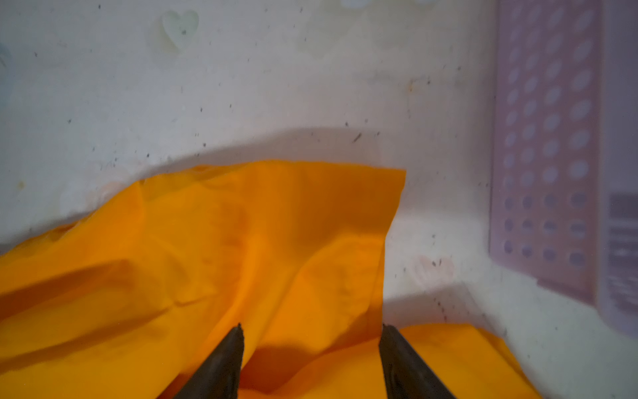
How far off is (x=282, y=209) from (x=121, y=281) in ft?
0.436

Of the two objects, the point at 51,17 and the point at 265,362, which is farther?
the point at 51,17

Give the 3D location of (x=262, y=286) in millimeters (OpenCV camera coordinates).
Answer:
(-36, 51, 158)

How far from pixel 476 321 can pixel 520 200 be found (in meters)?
0.097

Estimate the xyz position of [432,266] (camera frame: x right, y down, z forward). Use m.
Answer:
(0.099, 0.043, 0.185)

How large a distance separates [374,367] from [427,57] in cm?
23.0

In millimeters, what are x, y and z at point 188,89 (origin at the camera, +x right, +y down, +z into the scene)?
(-110, -100, 197)

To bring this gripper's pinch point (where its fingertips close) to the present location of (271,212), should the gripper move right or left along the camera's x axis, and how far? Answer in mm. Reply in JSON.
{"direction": "left", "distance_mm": 28}

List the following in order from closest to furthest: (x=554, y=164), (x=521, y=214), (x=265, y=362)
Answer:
(x=554, y=164) < (x=521, y=214) < (x=265, y=362)

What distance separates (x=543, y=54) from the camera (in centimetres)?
14.0

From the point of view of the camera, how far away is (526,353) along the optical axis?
0.596ft

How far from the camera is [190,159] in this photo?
195 mm

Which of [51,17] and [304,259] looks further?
[51,17]

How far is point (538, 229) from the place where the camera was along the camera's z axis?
0.451 feet

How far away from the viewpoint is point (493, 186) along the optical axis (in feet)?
0.583

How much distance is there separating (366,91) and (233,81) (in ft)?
0.377

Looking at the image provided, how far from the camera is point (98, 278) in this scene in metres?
0.168

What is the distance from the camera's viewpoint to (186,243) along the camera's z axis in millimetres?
161

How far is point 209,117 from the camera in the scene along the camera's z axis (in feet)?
0.641

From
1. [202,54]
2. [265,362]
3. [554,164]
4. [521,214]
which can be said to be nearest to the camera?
[554,164]

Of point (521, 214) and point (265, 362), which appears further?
point (265, 362)

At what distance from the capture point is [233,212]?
16.0 centimetres

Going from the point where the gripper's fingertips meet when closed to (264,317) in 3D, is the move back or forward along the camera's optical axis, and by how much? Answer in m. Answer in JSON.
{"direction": "forward", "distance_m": 0.064}

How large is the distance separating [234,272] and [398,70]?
0.664 ft

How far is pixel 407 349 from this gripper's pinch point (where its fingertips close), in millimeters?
39

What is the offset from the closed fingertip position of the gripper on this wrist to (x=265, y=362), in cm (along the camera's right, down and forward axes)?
(-3.7, 6.1, 8.1)

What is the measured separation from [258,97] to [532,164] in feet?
0.674
